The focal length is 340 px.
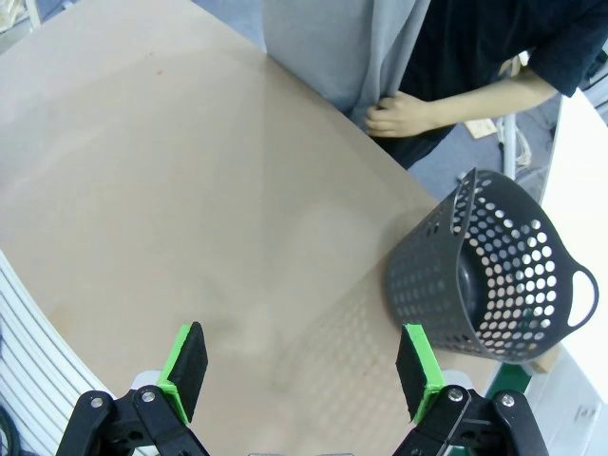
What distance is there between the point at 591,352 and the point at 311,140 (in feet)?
2.924

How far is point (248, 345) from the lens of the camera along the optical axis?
17.71 inches

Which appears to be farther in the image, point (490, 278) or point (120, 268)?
point (490, 278)

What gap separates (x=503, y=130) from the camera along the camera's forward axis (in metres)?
2.072

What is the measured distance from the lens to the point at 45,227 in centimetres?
41.3

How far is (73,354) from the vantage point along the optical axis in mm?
380

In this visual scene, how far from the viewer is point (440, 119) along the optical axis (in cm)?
52.2

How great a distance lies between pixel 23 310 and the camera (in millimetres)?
372

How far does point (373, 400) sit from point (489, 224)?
0.325 m

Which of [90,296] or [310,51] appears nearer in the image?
[90,296]

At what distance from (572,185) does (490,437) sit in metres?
1.050

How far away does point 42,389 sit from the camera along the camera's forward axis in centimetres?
35.0

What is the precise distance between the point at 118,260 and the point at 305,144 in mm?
346

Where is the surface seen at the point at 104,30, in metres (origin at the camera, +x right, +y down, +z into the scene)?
(-0.410, -0.428, 0.529)

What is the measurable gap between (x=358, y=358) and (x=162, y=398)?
17.15 inches

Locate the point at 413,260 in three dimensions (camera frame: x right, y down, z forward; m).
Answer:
(0.139, 0.027, 0.420)

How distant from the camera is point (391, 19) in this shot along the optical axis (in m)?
0.391

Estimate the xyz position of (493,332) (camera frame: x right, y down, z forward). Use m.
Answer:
(0.301, 0.149, 0.477)

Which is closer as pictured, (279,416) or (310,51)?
(279,416)

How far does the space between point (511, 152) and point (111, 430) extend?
248.0cm

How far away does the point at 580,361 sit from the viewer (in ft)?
2.063
